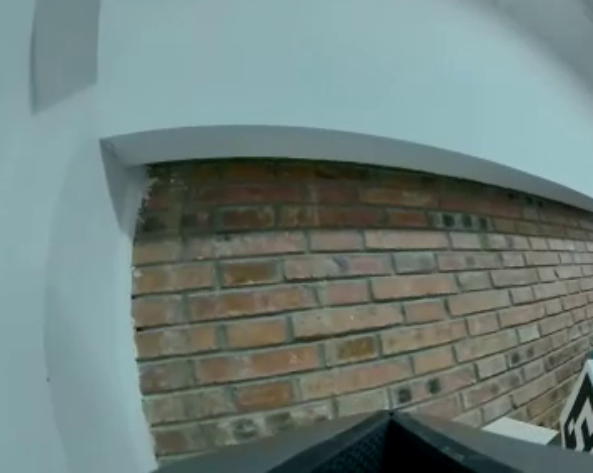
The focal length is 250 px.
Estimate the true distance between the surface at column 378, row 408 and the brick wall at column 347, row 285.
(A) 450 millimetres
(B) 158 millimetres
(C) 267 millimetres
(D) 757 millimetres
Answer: C
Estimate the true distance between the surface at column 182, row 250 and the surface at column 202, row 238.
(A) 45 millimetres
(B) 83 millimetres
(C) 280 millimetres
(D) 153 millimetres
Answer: A
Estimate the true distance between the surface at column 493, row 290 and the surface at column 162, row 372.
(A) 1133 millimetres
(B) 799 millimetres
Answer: B
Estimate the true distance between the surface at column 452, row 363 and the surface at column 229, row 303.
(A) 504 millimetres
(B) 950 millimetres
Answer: A
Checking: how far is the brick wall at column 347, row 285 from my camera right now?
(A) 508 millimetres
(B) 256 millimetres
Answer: A
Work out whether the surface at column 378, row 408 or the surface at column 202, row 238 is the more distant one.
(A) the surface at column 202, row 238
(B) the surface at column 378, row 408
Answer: A
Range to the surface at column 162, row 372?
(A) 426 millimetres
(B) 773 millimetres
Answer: A
